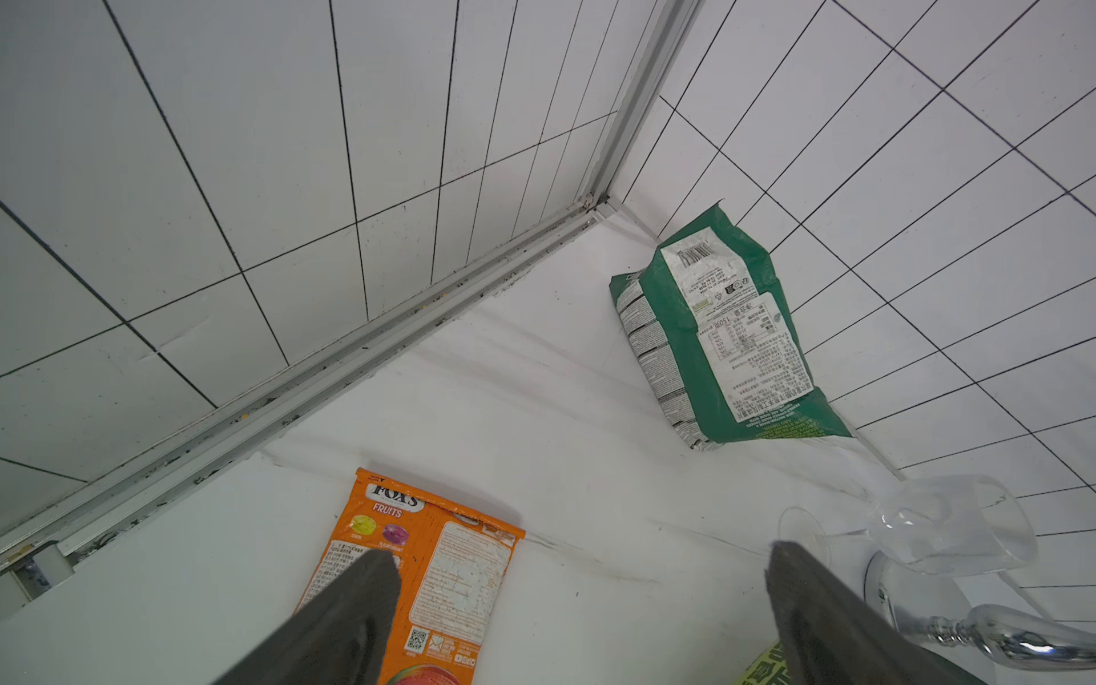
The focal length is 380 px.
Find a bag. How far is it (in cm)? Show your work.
Pixel: (705, 317)
Edges: (648, 381), (790, 317)
Apparent size = sqrt((790 - 648)**2 + (381 - 317)**2) = 156 px
Actual size ~ 14.7 cm
Distance = focal length * actual size / apparent size = 380 * 14.7 / 156 = 35.8 cm
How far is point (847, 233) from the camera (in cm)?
45.8
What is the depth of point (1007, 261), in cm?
38.7
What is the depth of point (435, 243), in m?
0.40
